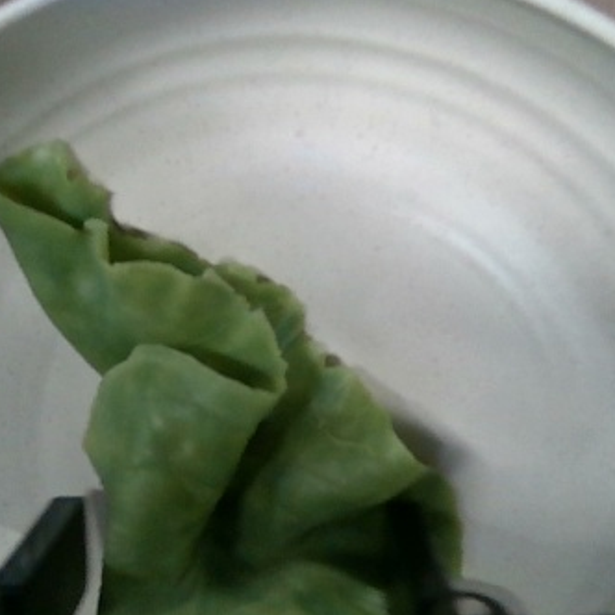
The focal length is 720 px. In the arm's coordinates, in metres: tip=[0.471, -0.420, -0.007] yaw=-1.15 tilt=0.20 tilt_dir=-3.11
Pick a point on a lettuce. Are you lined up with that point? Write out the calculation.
Lettuce: at (221, 514)
Spot straight below the gripper: (234, 553)
Gap right in the image ≈ 0.001 m
Gap up in the image ≈ 0.027 m
Image right, in the arm's axes = (cos(yaw), sin(yaw)) = (cos(-1.15), sin(-1.15)) = (0.408, -0.913)
Image up, in the arm's axes = (-sin(yaw), cos(yaw)) = (0.913, 0.408)
Move = gap right × image right + gap up × image up = 0.001 × (0.408, -0.913) + 0.027 × (0.913, 0.408) = (0.025, 0.010) m
Target = tip + move = (0.471, -0.420) + (0.025, 0.010) = (0.496, -0.410) m
Distance to move = √(0.025² + 0.010²) = 0.027 m
Lined up (within 0.02 m)? 0.027 ≥ 0.02, so no
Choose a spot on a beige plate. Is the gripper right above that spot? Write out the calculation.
Beige plate: at (571, 254)
Spot straight below the gripper: (234, 553)
Gap right in the image ≈ 0.064 m
Gap up in the image ≈ 0.074 m
Image right, in the arm's axes = (cos(yaw), sin(yaw)) = (cos(-1.15), sin(-1.15)) = (0.408, -0.913)
Image up, in the arm's axes = (-sin(yaw), cos(yaw)) = (0.913, 0.408)
Move = gap right × image right + gap up × image up = 0.064 × (0.408, -0.913) + 0.074 × (0.913, 0.408) = (0.094, -0.028) m
Target = tip + move = (0.471, -0.420) + (0.094, -0.028) = (0.565, -0.448) m
Distance to move = √(0.094² + (-0.028)²) = 0.098 m
Lined up (within 0.02 m)? 0.098 ≥ 0.02, so no
